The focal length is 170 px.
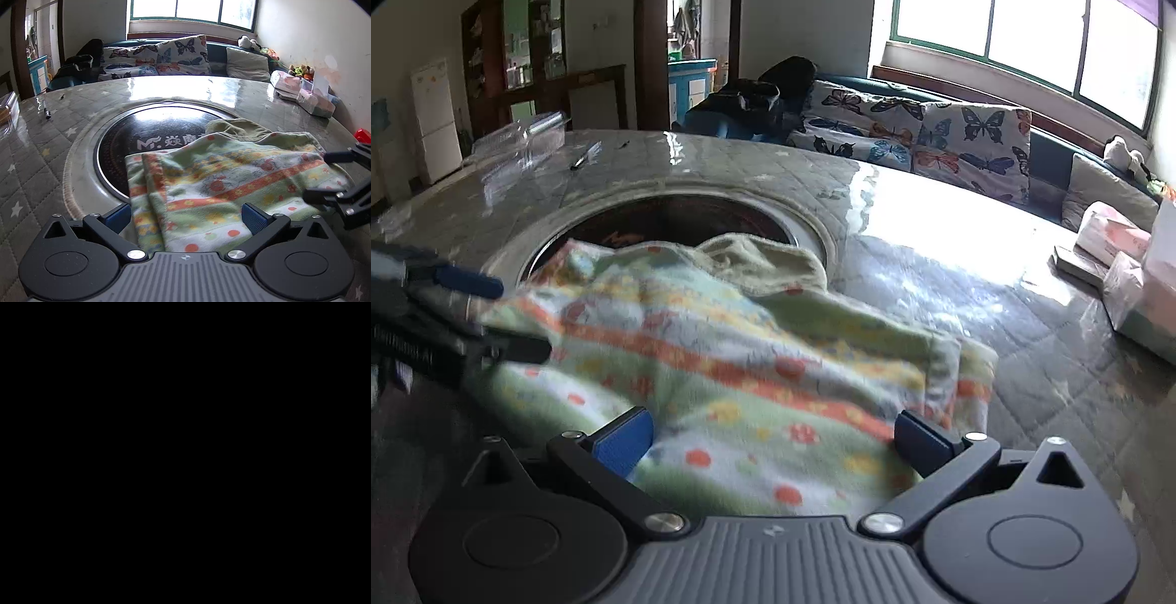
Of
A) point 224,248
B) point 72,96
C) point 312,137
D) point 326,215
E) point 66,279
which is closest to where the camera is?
point 66,279

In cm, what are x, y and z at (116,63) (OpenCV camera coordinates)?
(-70.7, -99.9, 141.7)

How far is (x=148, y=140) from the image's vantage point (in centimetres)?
24.5

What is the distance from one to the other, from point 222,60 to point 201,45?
337 mm

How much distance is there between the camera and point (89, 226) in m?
0.07

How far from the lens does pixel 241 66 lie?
1748mm

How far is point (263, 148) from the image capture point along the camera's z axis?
217 millimetres

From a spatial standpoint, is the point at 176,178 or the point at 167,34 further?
the point at 167,34

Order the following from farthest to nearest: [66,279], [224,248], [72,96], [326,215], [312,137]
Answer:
[72,96] → [312,137] → [326,215] → [224,248] → [66,279]

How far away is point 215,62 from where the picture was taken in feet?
5.78

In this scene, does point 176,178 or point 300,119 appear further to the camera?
point 300,119

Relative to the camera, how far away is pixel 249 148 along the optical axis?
0.688ft

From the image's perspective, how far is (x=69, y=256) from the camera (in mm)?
48

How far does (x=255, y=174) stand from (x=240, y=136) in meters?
0.09

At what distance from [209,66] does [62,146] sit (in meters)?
1.86

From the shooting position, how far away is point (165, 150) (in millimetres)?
223

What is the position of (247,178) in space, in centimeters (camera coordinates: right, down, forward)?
(6.5, 1.6, 17.5)

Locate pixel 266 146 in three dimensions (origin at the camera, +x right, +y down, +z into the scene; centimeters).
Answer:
(11.2, -2.4, 22.5)

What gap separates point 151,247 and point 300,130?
1.205 ft

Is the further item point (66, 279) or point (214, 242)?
point (214, 242)

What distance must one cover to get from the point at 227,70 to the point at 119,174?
6.632ft

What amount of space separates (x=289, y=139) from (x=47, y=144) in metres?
0.39

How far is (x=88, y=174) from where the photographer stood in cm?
18.6
